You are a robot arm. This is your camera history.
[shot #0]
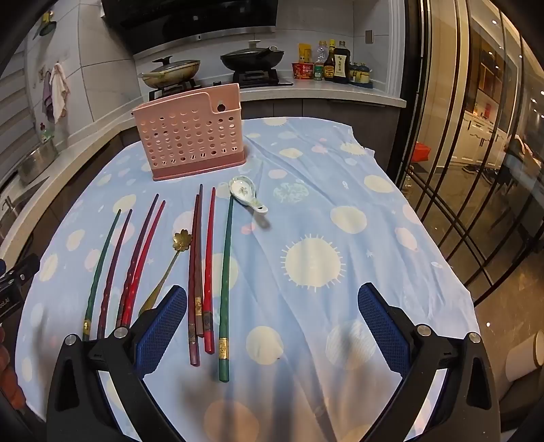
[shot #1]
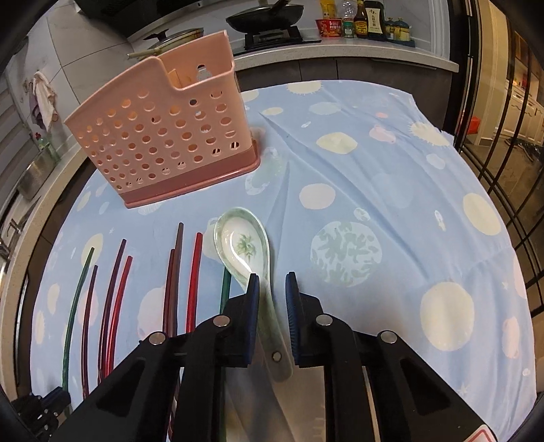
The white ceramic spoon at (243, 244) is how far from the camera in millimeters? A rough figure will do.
approximately 153 mm
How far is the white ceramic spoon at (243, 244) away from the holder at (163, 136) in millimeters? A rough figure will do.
approximately 123 mm
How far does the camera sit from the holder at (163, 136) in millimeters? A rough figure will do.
approximately 158 mm
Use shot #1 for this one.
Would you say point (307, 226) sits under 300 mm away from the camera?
yes
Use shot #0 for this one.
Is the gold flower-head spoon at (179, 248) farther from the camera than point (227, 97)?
no
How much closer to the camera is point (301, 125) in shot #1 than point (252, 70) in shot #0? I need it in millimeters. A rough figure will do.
567 mm
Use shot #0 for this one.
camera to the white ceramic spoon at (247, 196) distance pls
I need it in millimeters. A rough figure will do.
approximately 297 mm
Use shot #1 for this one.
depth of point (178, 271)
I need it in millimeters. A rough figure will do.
approximately 156 mm
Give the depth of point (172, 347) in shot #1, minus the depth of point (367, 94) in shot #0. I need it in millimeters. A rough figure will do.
-642 mm
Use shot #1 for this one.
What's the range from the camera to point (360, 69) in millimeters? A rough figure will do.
approximately 485 mm
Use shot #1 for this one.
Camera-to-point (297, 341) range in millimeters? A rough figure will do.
approximately 72 mm
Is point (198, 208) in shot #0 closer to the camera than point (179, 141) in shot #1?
no
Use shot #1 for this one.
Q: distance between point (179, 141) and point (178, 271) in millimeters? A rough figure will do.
approximately 115 mm
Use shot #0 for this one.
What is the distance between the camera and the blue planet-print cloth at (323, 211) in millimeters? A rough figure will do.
approximately 274 mm
